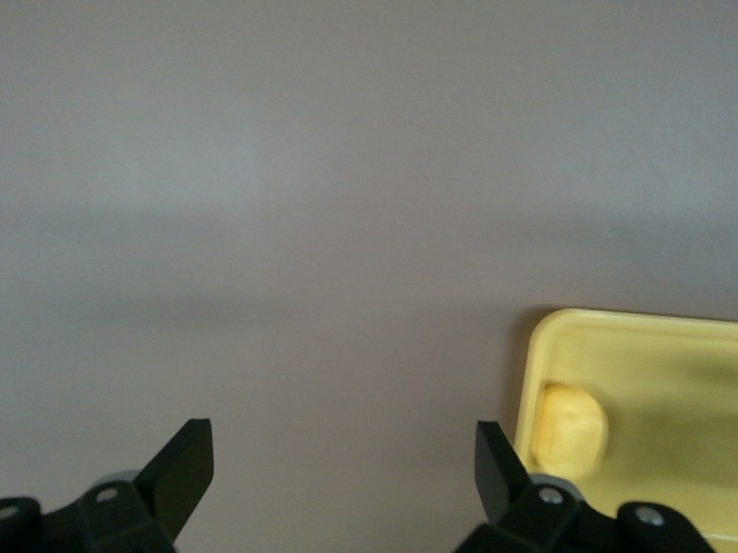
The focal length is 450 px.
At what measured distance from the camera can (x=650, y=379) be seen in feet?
1.449

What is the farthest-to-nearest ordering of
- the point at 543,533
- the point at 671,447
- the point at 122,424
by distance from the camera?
the point at 122,424 > the point at 671,447 > the point at 543,533

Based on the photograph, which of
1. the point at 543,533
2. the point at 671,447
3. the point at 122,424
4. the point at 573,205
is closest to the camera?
the point at 543,533

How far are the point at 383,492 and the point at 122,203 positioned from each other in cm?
42.1

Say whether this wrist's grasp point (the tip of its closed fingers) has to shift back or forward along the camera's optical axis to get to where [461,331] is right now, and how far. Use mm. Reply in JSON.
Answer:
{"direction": "forward", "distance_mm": 290}

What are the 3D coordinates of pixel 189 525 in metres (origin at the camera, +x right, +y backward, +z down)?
(-0.218, -0.529, 0.292)

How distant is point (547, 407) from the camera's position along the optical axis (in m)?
0.431

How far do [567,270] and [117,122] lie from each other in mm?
477

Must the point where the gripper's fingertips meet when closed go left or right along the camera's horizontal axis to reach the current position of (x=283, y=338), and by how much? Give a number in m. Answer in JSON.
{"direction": "left", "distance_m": 0.085}

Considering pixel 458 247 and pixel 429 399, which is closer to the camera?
pixel 458 247

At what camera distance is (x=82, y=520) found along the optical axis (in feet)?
0.321

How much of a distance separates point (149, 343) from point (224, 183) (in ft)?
0.653

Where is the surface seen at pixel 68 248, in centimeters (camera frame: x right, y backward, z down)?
(-33.3, -48.5, -3.6)

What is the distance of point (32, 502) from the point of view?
0.104 m

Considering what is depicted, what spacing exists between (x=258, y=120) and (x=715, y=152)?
1.399 feet

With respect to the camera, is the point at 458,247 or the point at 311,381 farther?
the point at 311,381

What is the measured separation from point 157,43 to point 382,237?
293mm

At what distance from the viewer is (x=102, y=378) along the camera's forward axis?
50.8cm

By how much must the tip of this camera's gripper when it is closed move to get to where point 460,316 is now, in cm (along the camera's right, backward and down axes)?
(9.9, -28.7, -2.7)

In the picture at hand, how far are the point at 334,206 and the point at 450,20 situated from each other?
20.2 cm

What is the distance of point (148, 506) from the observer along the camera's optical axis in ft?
0.366

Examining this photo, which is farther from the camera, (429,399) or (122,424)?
(122,424)

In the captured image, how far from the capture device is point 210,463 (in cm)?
14.9

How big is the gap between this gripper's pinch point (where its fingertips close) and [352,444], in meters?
0.344

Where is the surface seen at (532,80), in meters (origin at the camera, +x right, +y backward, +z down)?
(0.146, -0.407, -0.185)

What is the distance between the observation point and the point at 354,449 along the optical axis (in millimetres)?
488

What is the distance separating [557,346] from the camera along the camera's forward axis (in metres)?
0.444
